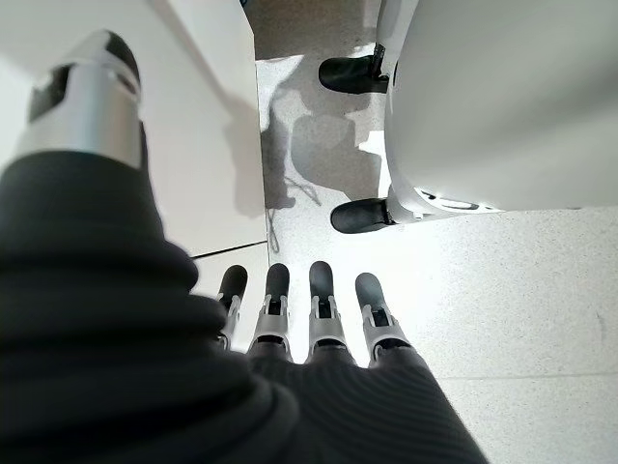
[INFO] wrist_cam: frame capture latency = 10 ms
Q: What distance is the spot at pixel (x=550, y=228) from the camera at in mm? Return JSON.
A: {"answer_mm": 616}
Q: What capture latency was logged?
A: The logged frame capture latency was 10 ms.
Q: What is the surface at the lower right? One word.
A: Floor
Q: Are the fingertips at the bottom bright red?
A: No, they're black.
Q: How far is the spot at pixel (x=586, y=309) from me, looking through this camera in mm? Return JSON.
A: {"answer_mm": 601}
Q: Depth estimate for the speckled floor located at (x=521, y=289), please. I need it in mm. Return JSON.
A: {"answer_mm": 607}
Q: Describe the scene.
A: A robot hand with black-tipped fingers reaches over a pale speckled floor. A flat white surface is on the left, and a smooth white rounded object with two black-tipped parts beside it is at the upper right. Shadows fall on the floor between them.
